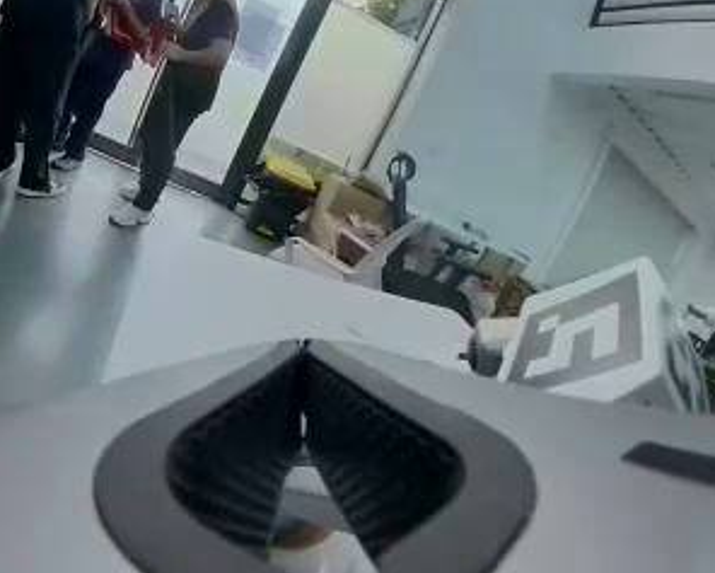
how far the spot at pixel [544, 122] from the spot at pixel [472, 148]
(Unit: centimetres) 83.5
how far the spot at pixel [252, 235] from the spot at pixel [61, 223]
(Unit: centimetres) 135.2
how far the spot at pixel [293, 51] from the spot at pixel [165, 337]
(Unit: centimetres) 265.6
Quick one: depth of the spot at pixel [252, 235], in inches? 103.9
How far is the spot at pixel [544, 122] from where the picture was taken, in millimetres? 2980
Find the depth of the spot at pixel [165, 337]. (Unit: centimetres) 37.7
